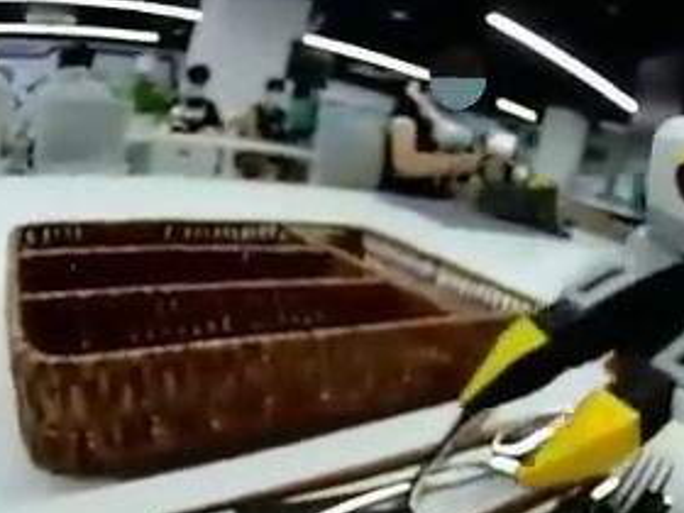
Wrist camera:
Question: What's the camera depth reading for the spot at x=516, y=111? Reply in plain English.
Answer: It's 434 centimeters away.

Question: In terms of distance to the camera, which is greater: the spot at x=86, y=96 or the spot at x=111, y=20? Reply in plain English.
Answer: That's the spot at x=111, y=20.

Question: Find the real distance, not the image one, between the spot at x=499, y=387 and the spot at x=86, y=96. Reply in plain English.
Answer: Straight line: 235 centimeters.

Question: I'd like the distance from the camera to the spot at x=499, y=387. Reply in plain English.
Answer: Looks like 20 centimeters.

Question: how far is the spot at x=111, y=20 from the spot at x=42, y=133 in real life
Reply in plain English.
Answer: About 265 centimeters, straight-line.

